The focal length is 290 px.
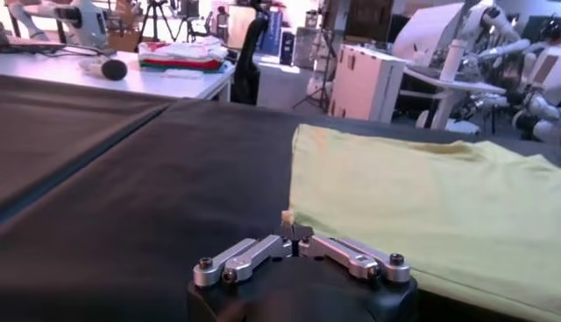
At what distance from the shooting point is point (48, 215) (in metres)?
0.298

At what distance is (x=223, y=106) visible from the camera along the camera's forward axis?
0.697 m

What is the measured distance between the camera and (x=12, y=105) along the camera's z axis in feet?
1.807

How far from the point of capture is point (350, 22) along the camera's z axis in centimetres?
221.4

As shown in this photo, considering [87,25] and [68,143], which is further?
[87,25]

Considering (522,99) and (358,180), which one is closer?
(358,180)

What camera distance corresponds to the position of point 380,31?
2093mm

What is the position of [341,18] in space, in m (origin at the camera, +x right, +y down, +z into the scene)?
(0.607, -1.438, 2.874)

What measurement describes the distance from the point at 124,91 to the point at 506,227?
0.826 metres

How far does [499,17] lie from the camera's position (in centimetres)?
237.5

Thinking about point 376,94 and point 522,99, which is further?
point 522,99

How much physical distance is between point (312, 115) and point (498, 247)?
46.0cm

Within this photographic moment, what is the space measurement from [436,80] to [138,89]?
1.375 metres

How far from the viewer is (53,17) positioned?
7.073 feet

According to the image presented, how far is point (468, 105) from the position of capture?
215.8cm

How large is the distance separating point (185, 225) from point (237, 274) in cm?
17.8

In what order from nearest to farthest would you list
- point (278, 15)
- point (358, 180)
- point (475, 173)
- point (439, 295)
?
point (439, 295)
point (358, 180)
point (475, 173)
point (278, 15)

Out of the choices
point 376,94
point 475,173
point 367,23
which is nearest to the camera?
point 475,173

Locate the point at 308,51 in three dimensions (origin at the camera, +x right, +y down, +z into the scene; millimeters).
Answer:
(565, -2310, 5982)

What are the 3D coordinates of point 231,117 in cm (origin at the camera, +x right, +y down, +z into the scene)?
(-10.7, -9.7, 63.0)

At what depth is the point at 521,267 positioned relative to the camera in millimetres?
314

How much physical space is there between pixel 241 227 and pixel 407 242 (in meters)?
0.191

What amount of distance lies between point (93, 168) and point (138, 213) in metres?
0.126
